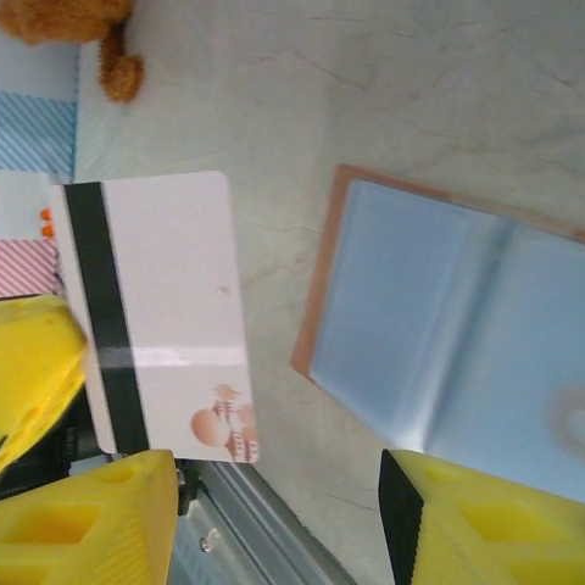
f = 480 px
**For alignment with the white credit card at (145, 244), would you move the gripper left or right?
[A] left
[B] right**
[A]

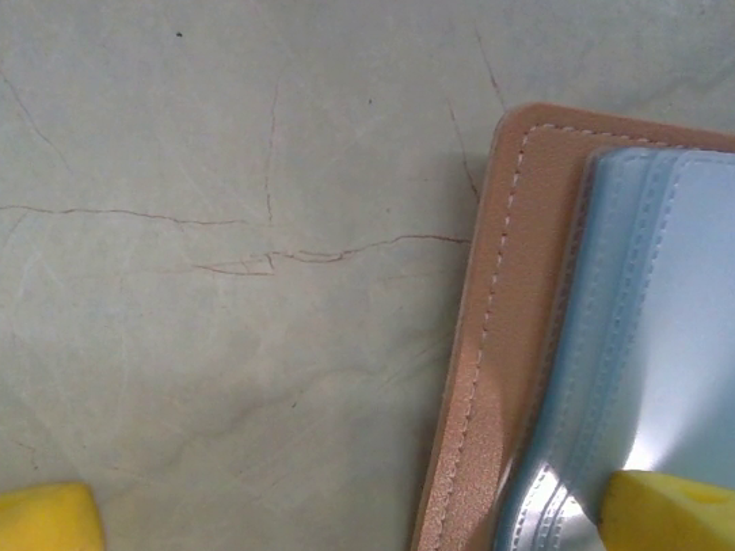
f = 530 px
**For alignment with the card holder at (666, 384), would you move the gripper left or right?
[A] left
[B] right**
[B]

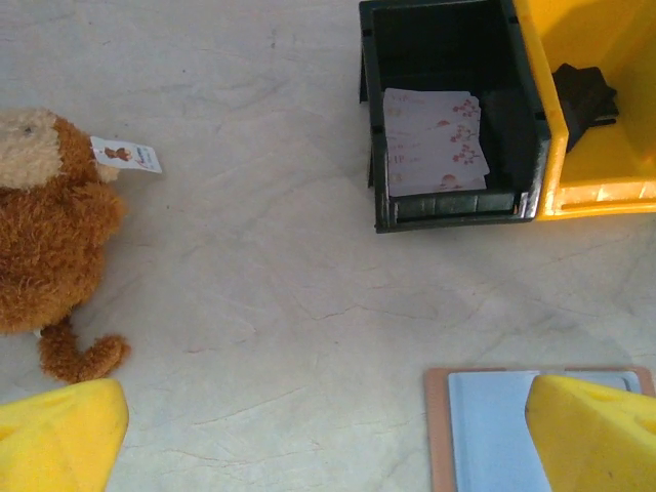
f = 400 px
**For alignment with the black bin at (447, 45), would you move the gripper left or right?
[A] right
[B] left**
[A]

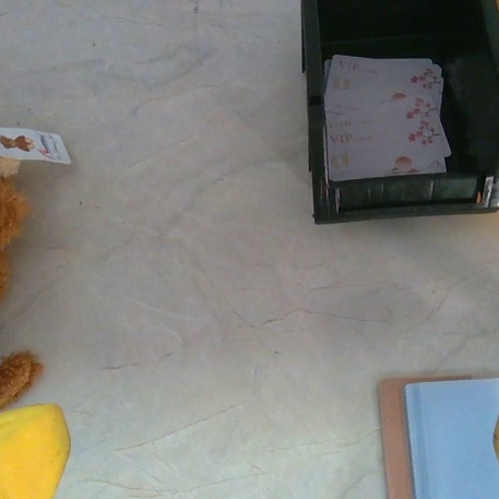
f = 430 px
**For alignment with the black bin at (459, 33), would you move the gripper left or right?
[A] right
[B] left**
[A]

